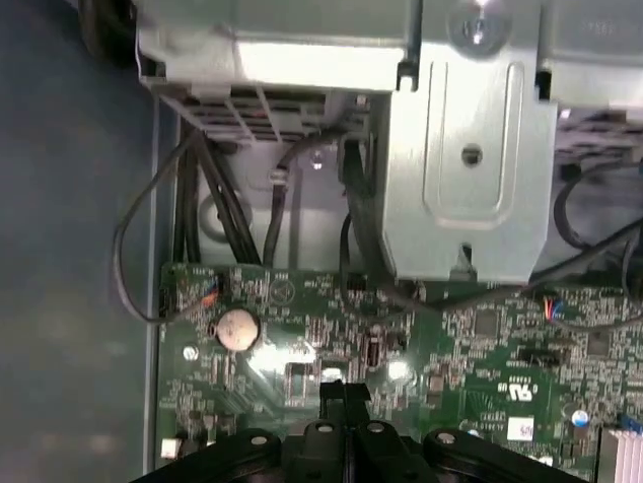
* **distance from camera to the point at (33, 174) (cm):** 10.7
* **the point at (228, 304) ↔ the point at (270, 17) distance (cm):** 13.2
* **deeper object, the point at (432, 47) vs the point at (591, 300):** point at (591, 300)
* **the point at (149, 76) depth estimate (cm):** 11.9
